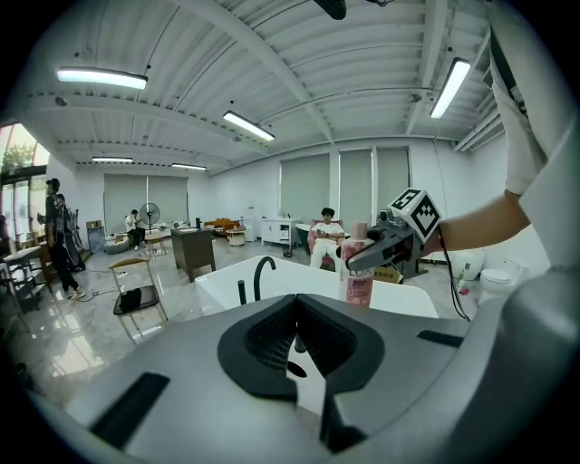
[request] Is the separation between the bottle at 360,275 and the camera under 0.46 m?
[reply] Yes
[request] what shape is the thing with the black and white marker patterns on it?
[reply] a cube
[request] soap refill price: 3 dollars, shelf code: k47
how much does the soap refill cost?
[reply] the soap refill costs 3 dollars.
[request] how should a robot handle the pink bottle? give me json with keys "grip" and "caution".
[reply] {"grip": "hold it around the body and keep it upright", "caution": "don't squeeze too hard, it could slip or spill"}
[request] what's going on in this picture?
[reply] a wide fisheye view from a gripper shows a bright white room with a white bathtub, a pink bottle held by another gripper, and a few people in the background.
